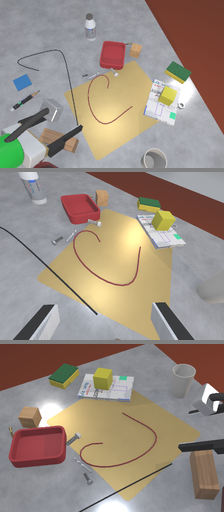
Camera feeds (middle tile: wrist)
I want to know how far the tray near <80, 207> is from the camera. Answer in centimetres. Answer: The camera is 40.0 centimetres from the tray near <80, 207>.
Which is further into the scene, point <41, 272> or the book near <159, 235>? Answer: The book near <159, 235> is the farther one.
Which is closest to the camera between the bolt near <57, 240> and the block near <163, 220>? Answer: Should be the bolt.
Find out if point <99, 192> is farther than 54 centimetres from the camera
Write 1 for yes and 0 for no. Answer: 0
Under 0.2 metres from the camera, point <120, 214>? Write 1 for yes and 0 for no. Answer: 0
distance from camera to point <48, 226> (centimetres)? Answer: Point <48, 226> sits about 32.0 centimetres away.
